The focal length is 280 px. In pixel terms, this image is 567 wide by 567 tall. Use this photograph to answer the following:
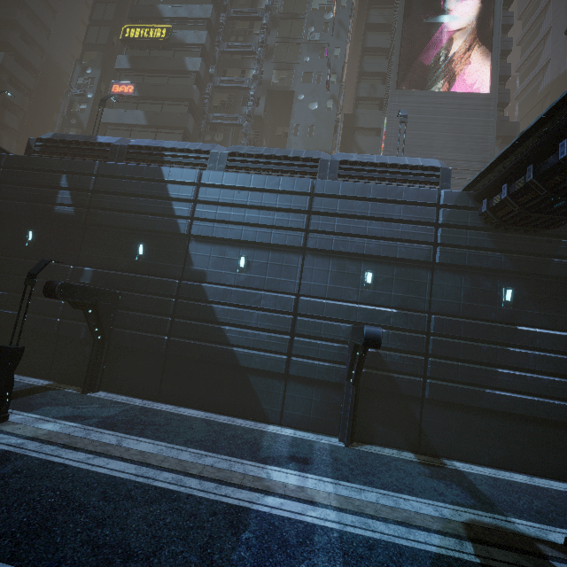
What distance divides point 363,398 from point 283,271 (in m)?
6.83

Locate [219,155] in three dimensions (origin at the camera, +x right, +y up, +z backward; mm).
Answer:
(-3503, 6982, -15461)

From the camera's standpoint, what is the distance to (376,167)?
14438 millimetres

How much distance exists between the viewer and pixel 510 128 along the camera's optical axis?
91.0 feet

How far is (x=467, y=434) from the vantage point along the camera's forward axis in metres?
12.0

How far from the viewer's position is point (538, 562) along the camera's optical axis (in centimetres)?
666

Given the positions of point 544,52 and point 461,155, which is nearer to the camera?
point 461,155

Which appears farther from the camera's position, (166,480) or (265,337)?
(265,337)

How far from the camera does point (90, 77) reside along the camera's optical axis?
3061 cm

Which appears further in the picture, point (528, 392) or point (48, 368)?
point (48, 368)

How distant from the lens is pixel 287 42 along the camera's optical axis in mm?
30219

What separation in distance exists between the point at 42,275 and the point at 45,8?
46.0 metres

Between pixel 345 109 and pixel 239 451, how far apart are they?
59.2m

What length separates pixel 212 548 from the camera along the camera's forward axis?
5.68 metres

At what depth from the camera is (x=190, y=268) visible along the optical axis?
14.4 meters

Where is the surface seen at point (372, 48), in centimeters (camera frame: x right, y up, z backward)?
(967, 2555, -3080)

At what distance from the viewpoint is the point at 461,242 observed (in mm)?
12961

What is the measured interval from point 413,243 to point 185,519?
514 inches

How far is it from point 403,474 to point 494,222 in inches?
434

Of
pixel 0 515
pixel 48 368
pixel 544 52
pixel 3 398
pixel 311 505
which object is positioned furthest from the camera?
pixel 544 52

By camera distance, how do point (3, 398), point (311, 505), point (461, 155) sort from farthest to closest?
point (461, 155) > point (3, 398) > point (311, 505)

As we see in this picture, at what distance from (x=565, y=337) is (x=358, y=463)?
33.5 ft

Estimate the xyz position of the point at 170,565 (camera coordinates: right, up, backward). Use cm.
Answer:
(-206, -515, -518)
